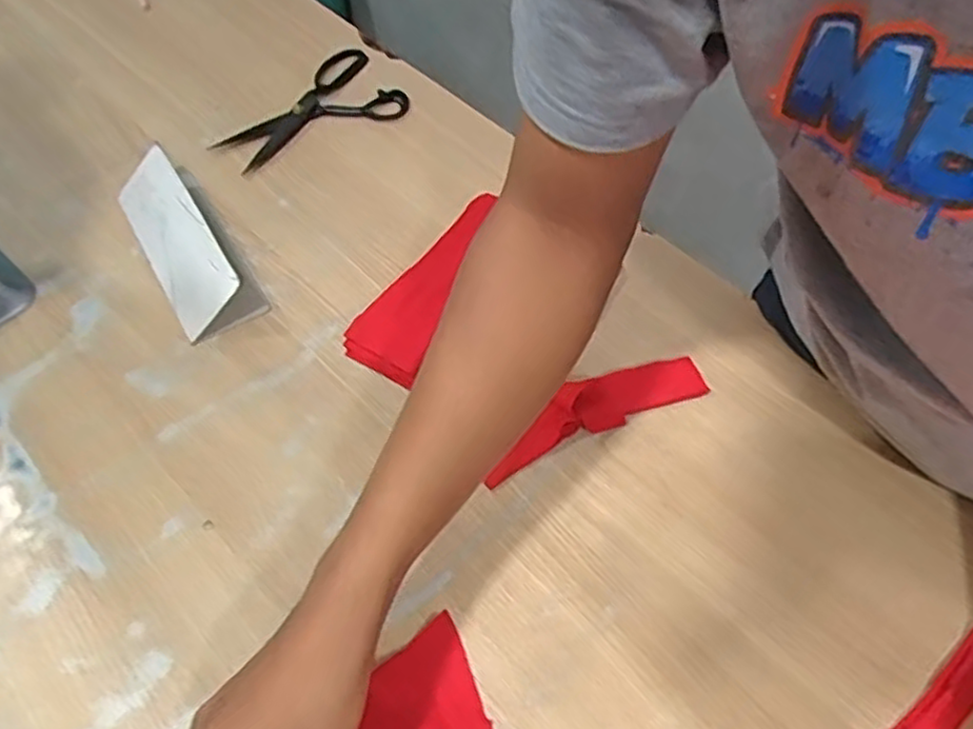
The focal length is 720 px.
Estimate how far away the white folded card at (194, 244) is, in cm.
66.3
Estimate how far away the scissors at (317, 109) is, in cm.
78.2
